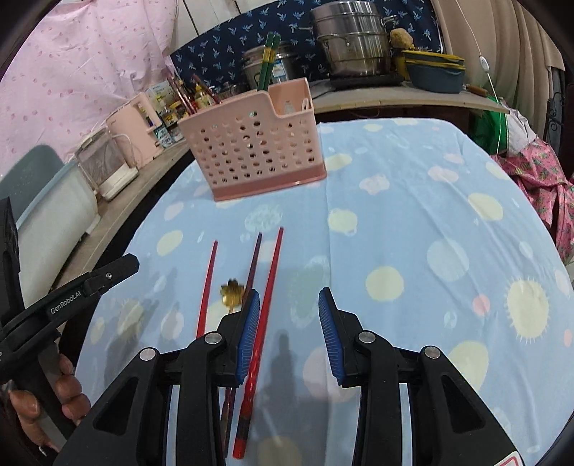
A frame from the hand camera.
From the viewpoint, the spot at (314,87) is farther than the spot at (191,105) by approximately 20.9 in.
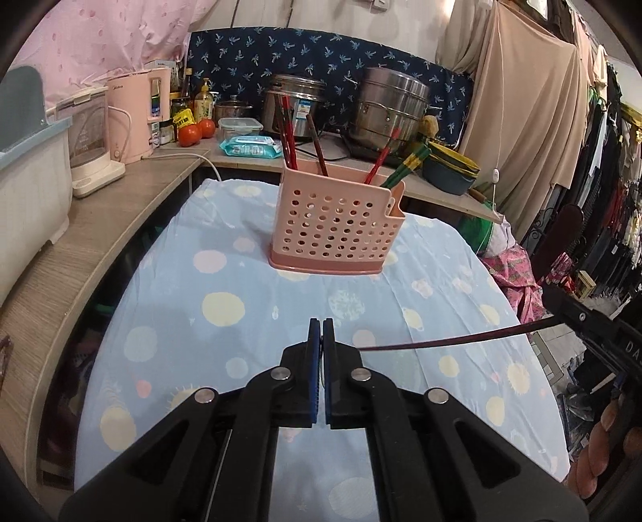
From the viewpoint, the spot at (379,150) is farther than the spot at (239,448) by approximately 30.8 in.
